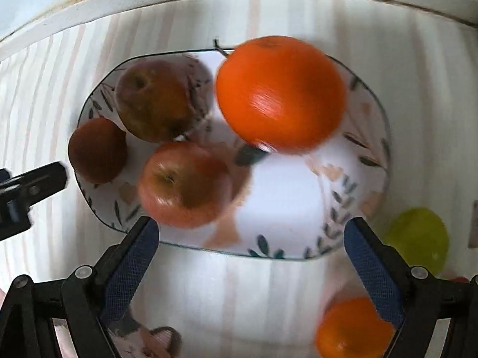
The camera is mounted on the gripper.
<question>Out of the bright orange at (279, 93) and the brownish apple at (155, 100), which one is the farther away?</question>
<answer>brownish apple</answer>
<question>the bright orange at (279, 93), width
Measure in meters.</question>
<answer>0.077</answer>
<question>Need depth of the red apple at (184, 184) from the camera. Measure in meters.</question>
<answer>0.142</answer>
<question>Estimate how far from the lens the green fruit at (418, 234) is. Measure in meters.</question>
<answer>0.138</answer>
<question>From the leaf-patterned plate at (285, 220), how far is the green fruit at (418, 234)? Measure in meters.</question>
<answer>0.100</answer>
